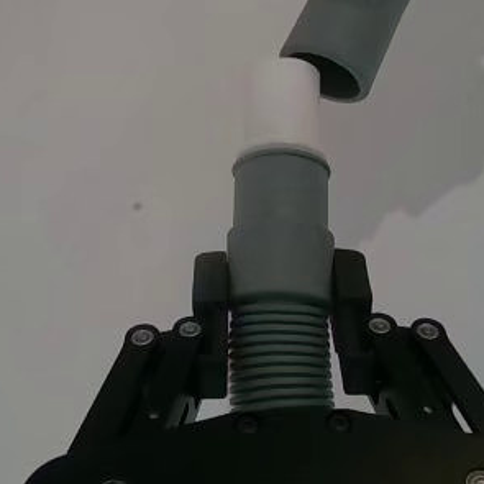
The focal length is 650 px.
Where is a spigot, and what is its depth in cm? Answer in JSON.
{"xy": [283, 107], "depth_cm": 17.0}
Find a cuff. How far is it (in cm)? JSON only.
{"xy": [356, 10], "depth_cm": 17.9}
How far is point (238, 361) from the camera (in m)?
0.149
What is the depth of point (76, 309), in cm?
34.4
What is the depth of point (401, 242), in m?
0.290
